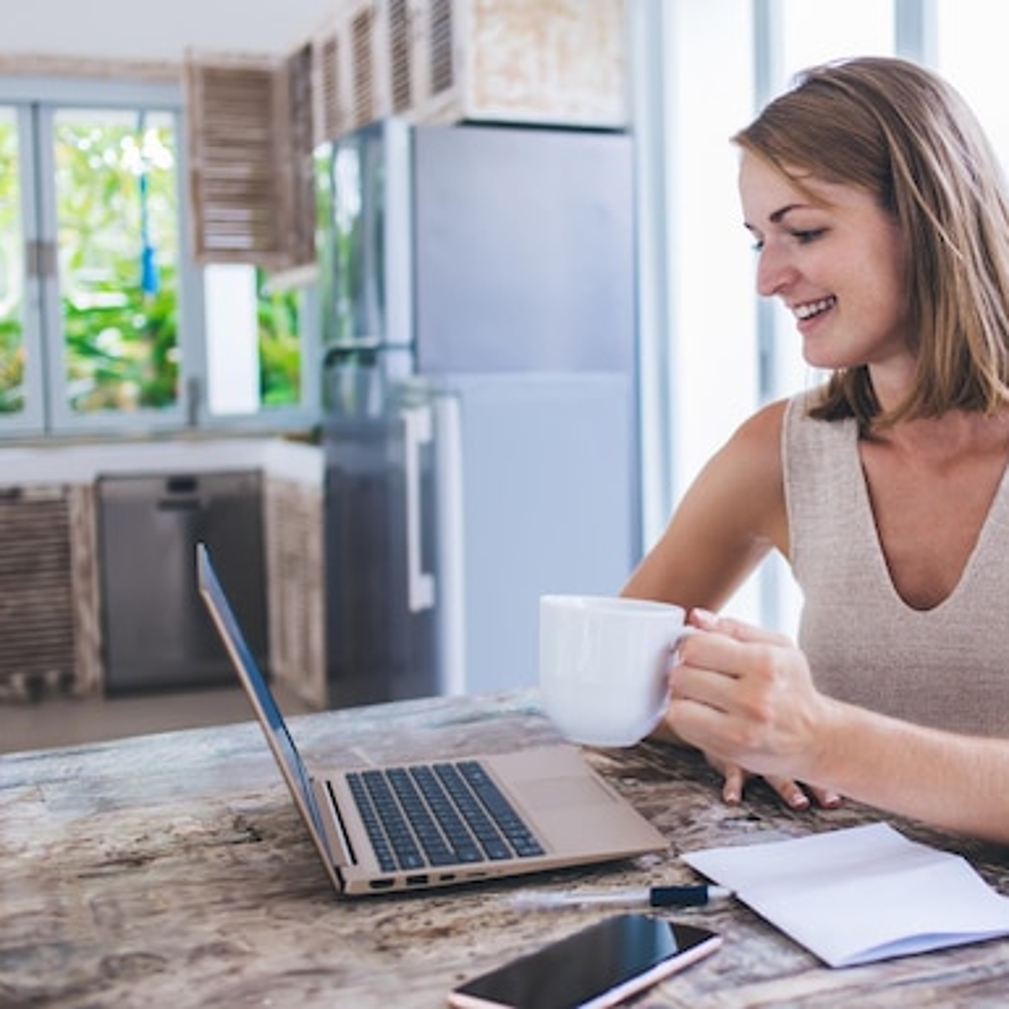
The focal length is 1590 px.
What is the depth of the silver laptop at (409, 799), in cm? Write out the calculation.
Opposite edges: (199, 592), (667, 847)
True span across the line of sight ≈ 36.5 cm
Span in the image = √((667 − 199)² + (847 − 592)²) = 533 px
Distance from the camera = focal length × true span ÷ span in the image = 1590 × 36.5 ÷ 533 = 108.9 cm
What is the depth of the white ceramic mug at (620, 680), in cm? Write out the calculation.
Opposite edges: (609, 596), (609, 748)
True span across the line of sight ≈ 9.7 cm
Span in the image = 748 − 596 = 152 px
Distance from the camera = focal length × true span ÷ span in the image = 1590 × 9.7 ÷ 152 = 101.5 cm
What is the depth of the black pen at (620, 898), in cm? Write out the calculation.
Opposite edges: (510, 897), (730, 896)
True span across the line of sight ≈ 13.1 cm
Span in the image = √((730 − 510)² + (897 − 896)²) = 220 px
Distance from the camera = focal length × true span ÷ span in the image = 1590 × 13.1 ÷ 220 = 94.7 cm
